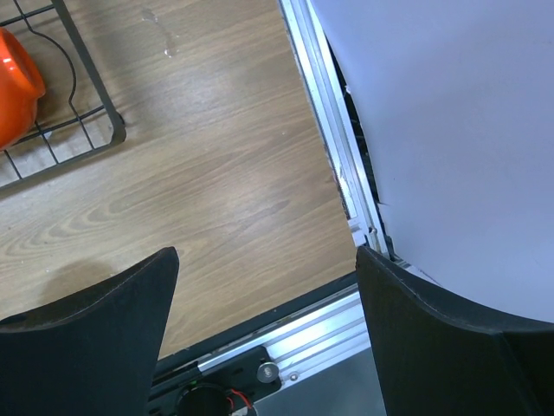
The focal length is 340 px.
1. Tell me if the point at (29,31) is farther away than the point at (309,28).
Nope.
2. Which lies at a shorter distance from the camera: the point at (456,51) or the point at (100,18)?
The point at (456,51).
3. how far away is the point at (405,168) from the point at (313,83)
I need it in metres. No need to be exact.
About 0.14 metres.
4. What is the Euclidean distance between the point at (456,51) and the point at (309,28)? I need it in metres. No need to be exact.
About 0.20 metres.
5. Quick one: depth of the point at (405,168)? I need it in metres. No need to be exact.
About 0.38 metres.
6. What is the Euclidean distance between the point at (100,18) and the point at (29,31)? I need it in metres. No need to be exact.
About 0.06 metres.
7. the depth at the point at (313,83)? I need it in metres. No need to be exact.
About 0.39 metres.
